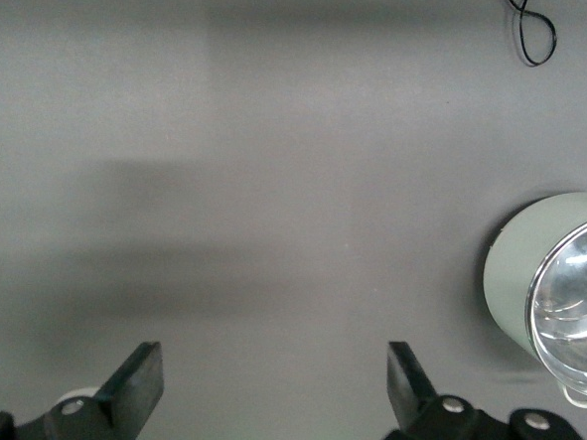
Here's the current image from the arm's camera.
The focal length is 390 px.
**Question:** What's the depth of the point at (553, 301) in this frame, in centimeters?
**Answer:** The point at (553, 301) sits 56.9 centimeters from the camera.

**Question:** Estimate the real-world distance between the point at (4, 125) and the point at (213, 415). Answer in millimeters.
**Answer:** The segment joining the point at (4, 125) and the point at (213, 415) has a length of 551 millimeters.

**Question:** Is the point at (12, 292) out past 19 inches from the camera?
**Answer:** Yep.

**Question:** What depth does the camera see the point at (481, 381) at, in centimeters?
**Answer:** The point at (481, 381) is at a depth of 62.6 centimeters.

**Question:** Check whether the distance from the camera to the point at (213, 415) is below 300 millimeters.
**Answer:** Nope.

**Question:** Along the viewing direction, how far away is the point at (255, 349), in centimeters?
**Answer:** The distance between the lens and the point at (255, 349) is 61.6 centimeters.

